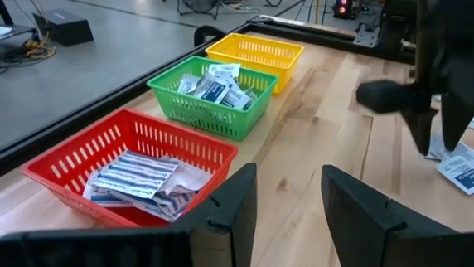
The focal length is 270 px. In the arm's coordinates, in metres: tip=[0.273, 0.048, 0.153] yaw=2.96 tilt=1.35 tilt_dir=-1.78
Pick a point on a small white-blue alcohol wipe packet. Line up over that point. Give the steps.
Small white-blue alcohol wipe packet: pixel (461, 172)
Going straight down, the gripper lands: below the image
Gap right in the image ≈ 0.253 m
Gap up in the image ≈ 0.174 m
Image right, in the arm's axes = (cos(yaw), sin(yaw)) = (cos(2.96), sin(2.96)) = (-0.984, 0.181)
Image up, in the arm's axes = (-sin(yaw), cos(yaw)) = (-0.181, -0.984)
Move = gap right × image right + gap up × image up = 0.253 × (-0.984, 0.181) + 0.174 × (-0.181, -0.984) = (-0.280, -0.125) m
New position = tip + move = (0.273, 0.048) + (-0.280, -0.125) = (-0.007, -0.077) m
Distance to move = √((-0.280)² + (-0.125)²) = 0.307 m
Lined up before the move (within 0.02 m)? 0.307 ≥ 0.02, so no
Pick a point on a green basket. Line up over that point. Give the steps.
Green basket: pixel (229, 122)
Going straight down, the gripper lands: below the image
Gap right in the image ≈ -0.048 m
Gap up in the image ≈ 0.210 m
Image right, in the arm's axes = (cos(yaw), sin(yaw)) = (cos(2.96), sin(2.96)) = (-0.984, 0.181)
Image up, in the arm's axes = (-sin(yaw), cos(yaw)) = (-0.181, -0.984)
Move = gap right × image right + gap up × image up = -0.048 × (-0.984, 0.181) + 0.210 × (-0.181, -0.984) = (0.009, -0.215) m
New position = tip + move = (0.273, 0.048) + (0.009, -0.215) = (0.282, -0.167) m
Distance to move = √(0.009² + (-0.215)²) = 0.215 m
Lined up before the move (within 0.02 m)? 0.215 ≥ 0.02, so no
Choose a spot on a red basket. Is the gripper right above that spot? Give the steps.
Red basket: pixel (131, 131)
Going straight down, the gripper lands: below the image
Gap right in the image ≈ -0.157 m
Gap up in the image ≈ 0.179 m
Image right, in the arm's axes = (cos(yaw), sin(yaw)) = (cos(2.96), sin(2.96)) = (-0.984, 0.181)
Image up, in the arm's axes = (-sin(yaw), cos(yaw)) = (-0.181, -0.984)
Move = gap right × image right + gap up × image up = -0.157 × (-0.984, 0.181) + 0.179 × (-0.181, -0.984) = (0.122, -0.205) m
New position = tip + move = (0.273, 0.048) + (0.122, -0.205) = (0.395, -0.157) m
Distance to move = √(0.122² + (-0.205)²) = 0.239 m
Lined up (within 0.02 m)? 0.239 ≥ 0.02, so no
